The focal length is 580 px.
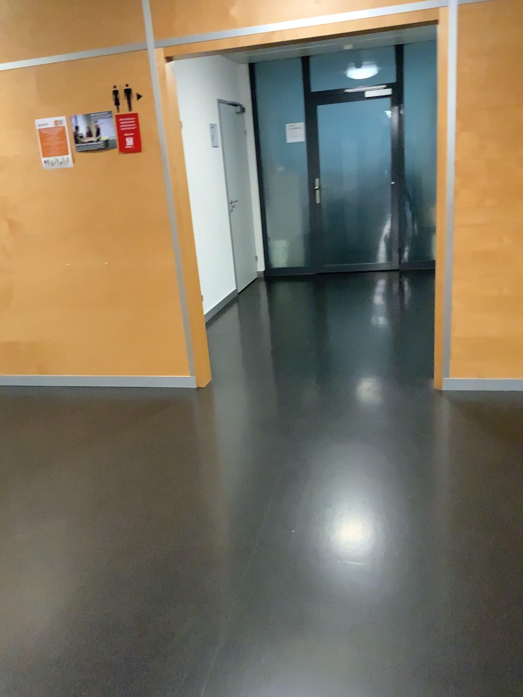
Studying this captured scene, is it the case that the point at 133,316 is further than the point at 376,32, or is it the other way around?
the point at 133,316

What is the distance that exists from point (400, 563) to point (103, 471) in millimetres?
1529

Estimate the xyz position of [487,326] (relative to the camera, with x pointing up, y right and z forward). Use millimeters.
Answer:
(82, 1313, 3328)

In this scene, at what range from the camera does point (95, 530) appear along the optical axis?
2381 mm

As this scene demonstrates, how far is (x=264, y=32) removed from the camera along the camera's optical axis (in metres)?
3.11

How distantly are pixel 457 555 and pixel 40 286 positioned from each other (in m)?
3.09

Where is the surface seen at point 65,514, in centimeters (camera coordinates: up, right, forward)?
(-76, -85, 252)

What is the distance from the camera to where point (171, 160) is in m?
3.46

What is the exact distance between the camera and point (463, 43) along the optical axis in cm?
292

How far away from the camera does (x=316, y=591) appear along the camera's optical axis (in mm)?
1939

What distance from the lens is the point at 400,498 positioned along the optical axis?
2.42m

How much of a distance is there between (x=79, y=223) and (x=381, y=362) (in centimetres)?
223

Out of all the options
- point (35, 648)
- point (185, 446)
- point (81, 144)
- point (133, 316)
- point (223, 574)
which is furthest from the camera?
point (133, 316)

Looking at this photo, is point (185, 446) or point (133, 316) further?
point (133, 316)

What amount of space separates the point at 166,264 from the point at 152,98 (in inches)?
38.2

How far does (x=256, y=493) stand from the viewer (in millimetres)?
2562

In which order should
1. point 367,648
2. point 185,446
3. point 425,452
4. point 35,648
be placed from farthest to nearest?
point 185,446 > point 425,452 > point 35,648 > point 367,648

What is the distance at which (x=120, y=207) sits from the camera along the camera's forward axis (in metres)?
3.60

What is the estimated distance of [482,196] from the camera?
312 centimetres

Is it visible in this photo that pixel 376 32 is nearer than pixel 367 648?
No

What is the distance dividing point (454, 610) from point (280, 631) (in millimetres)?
553

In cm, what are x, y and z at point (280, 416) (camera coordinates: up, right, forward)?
(-44, 12, 331)

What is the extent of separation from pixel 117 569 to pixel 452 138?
104 inches
